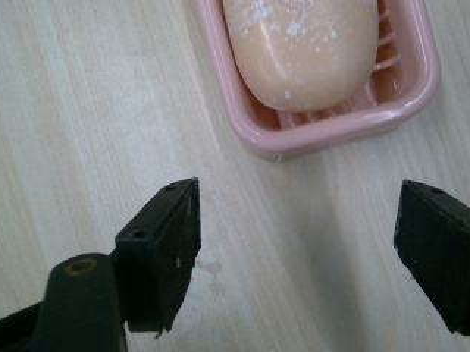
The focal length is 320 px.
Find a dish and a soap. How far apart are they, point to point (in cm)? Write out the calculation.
Dish: pixel (410, 88), depth ≈ 12.2 cm
Soap: pixel (301, 47), depth ≈ 11.1 cm
Offset in the image plane ≈ 4.4 cm
Depth offset = 12.2 - 11.1 = 1.1 cm
Total distance = sqrt(offset in the image plane^2 + depth offset^2) = sqrt(4.4^2 + 1.1^2) = 4.5 cm
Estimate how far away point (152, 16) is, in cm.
15.9
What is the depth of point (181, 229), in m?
0.082
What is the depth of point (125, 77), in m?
0.160
